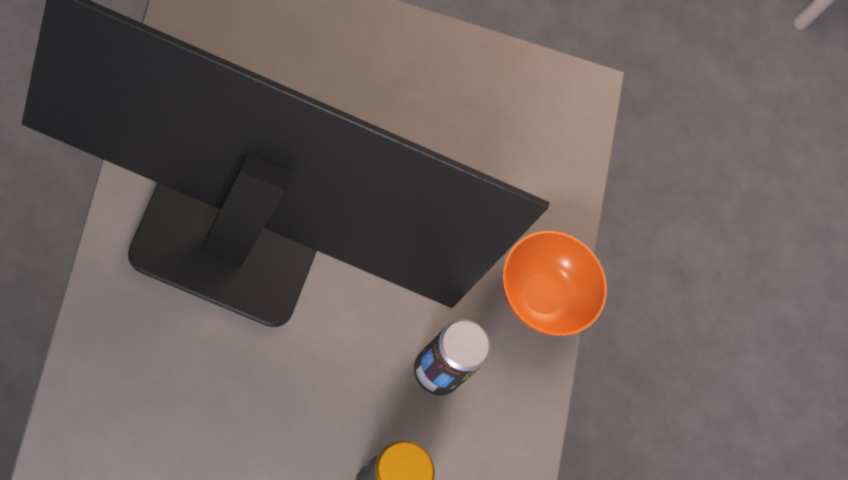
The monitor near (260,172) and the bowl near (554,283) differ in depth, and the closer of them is the monitor.
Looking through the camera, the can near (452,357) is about 2.22 meters away.
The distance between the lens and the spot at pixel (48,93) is 2.09 meters.
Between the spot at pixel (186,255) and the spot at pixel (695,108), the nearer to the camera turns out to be the spot at pixel (186,255).
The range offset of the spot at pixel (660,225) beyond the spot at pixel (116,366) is 1.23 meters.
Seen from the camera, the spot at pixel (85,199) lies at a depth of 3.15 meters.
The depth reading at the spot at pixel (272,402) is 2.26 meters.
